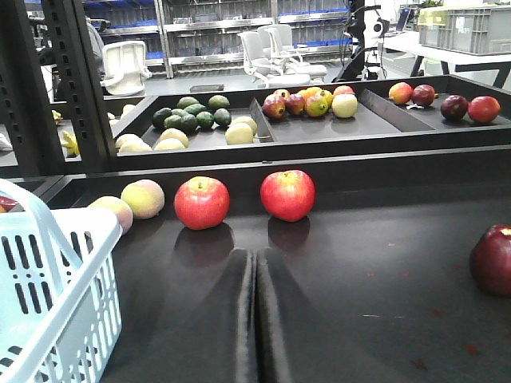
Is the handle at pixel x=46, y=227 beyond where the jaws end up after a 8 cm advance along their pointing direction?
a: No b: Yes
b
What is the basket at pixel x=59, y=307's position relative to the fingertips, in the tool frame?
a: left by 14.9 cm, then up by 13.2 cm, then forward by 15.2 cm b: right by 14.9 cm, then up by 13.2 cm, then forward by 15.2 cm c: right by 14.9 cm, then down by 13.2 cm, then forward by 15.2 cm d: left by 14.9 cm, then down by 13.2 cm, then forward by 15.2 cm
d
Which side of the fingers is the handle at pixel x=46, y=227 on, and how far over?
a: left by 15.9 cm b: right by 15.9 cm
a
